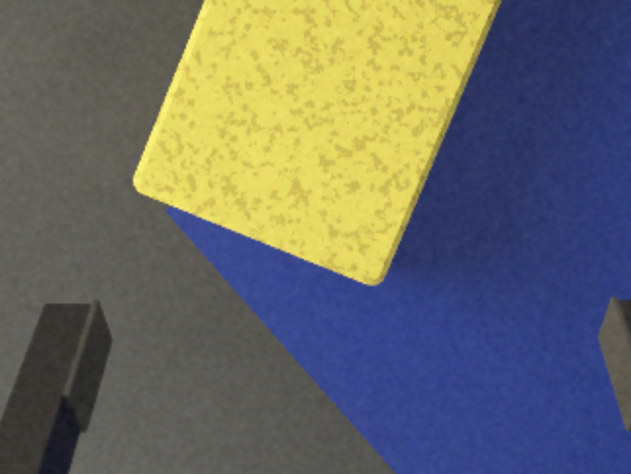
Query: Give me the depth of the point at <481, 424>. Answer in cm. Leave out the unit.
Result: 25.1
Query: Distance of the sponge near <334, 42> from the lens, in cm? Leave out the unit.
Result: 20.1
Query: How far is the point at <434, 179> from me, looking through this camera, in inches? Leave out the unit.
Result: 9.5
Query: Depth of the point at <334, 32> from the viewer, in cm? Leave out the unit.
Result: 20.1
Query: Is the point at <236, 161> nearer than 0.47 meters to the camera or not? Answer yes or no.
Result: Yes
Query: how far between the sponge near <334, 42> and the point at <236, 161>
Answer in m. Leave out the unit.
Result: 0.041
